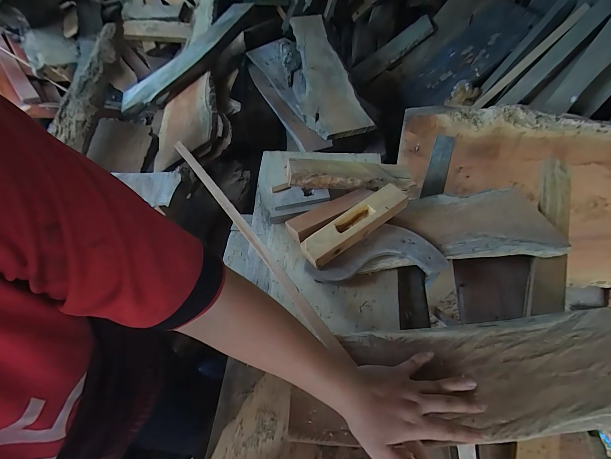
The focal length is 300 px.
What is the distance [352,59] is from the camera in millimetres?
1816

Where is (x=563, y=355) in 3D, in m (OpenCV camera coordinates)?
(0.321, 0.156, 0.369)

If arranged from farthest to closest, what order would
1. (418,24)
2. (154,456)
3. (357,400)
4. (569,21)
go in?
(418,24)
(569,21)
(154,456)
(357,400)

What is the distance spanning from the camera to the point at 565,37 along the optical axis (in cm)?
101.2

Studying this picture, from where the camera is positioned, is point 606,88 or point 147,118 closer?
point 606,88

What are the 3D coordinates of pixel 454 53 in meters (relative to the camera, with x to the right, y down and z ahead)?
(0.671, -0.790, 1.329)

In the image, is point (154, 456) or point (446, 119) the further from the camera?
point (446, 119)

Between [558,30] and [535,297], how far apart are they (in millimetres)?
1075

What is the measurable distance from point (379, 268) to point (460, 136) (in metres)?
0.591

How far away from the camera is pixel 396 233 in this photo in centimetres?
52.5

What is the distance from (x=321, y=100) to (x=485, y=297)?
3.273 ft

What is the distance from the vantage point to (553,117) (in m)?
0.819

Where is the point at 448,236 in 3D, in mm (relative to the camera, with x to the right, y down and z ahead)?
(258, 12, 533)

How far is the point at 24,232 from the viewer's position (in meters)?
0.150

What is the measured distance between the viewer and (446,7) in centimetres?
148.6

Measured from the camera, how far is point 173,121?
5.046 ft

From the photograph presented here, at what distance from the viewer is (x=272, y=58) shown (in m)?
1.643

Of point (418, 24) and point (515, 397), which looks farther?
point (418, 24)

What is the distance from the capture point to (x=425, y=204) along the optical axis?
568 mm

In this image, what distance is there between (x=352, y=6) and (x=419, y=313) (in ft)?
7.613

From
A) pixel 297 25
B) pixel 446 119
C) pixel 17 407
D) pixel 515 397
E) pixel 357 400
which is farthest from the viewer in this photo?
pixel 297 25

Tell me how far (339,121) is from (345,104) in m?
0.117

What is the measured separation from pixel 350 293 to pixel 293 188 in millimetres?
237
